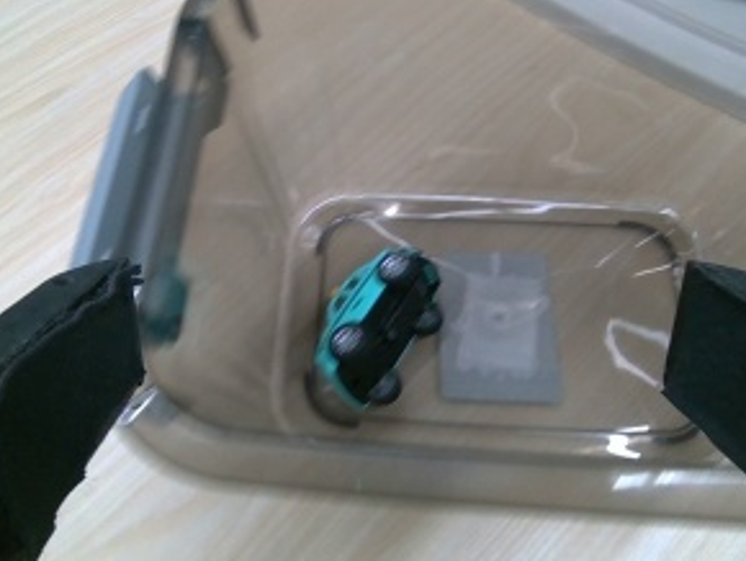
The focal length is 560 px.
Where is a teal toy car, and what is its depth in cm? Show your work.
Position in the image: (382, 322)
Edges: (335, 394), (421, 254)
Size in pixels = sqrt((421 - 335)^2 + (394 - 254)^2) = 164 px
True size ≈ 6.9 cm
Distance from the camera = focal length * true size / size in pixels = 560 * 6.9 / 164 = 23.6 cm
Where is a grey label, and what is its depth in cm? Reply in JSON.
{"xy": [500, 328], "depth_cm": 25.7}
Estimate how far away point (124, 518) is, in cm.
22.8
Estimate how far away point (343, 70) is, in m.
0.23
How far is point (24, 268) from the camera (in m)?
0.28
